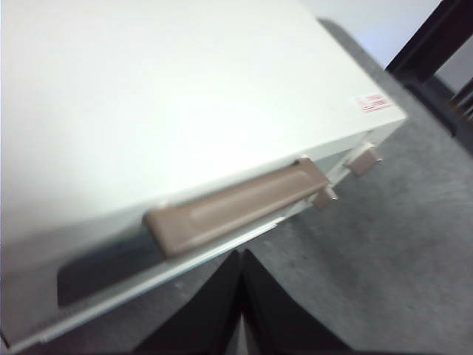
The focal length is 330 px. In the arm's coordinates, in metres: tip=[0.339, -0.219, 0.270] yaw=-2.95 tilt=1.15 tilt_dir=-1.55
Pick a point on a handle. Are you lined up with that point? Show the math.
Handle: pixel (237, 204)
Where the gripper would land if it went straight down: (214, 300)
Gap right in the picture ≈ 0.014 m
Gap up in the picture ≈ 0.065 m
Picture right, in the arm's axes = (cos(yaw), sin(yaw)) = (cos(-2.95), sin(-2.95)) = (-0.982, -0.190)
Picture up, in the arm's axes = (-sin(yaw), cos(yaw)) = (0.190, -0.982)
Move = gap right × picture right + gap up × picture up = 0.014 × (-0.982, -0.190) + 0.065 × (0.190, -0.982) = (-0.001, -0.066) m
New position = tip + move = (0.339, -0.219) + (-0.001, -0.066) = (0.338, -0.285) m
Length of the move = √((-0.001)² + (-0.066)²) = 0.066 m
Lined up (within 0.02 m)? 0.066 ≥ 0.02, so no
